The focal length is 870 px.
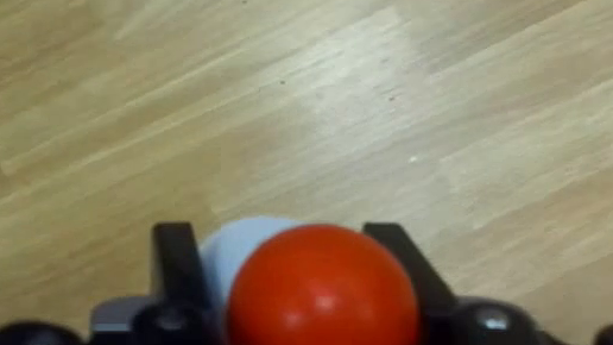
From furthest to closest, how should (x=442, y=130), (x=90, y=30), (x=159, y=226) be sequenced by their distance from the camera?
(x=442, y=130)
(x=90, y=30)
(x=159, y=226)

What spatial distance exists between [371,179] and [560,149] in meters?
0.064

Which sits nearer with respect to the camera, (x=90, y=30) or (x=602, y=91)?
(x=90, y=30)

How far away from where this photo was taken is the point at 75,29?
0.947ft

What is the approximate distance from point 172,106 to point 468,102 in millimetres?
100

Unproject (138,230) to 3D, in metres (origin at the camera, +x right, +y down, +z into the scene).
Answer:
(-0.058, 0.020, 0.298)

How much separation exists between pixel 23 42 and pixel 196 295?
18.1 centimetres

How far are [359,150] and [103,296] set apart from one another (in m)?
0.102

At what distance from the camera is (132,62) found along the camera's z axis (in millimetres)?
293

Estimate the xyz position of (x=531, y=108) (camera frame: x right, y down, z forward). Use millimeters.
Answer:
(74, -22, 318)

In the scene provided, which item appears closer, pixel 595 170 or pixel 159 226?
pixel 159 226

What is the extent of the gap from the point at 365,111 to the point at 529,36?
6.0cm

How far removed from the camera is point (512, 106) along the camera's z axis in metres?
0.317

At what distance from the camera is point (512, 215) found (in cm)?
32.0

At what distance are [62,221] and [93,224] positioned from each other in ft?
0.036

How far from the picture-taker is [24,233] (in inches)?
11.46

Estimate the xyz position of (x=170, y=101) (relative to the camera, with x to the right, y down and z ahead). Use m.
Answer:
(-0.046, -0.024, 0.296)

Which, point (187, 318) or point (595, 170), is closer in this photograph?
point (187, 318)

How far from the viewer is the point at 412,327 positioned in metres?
0.139

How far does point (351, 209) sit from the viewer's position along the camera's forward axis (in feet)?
1.017

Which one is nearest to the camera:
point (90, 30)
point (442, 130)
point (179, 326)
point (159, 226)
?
point (179, 326)

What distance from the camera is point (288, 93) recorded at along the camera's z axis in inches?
11.94

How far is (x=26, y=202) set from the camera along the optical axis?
0.290 metres
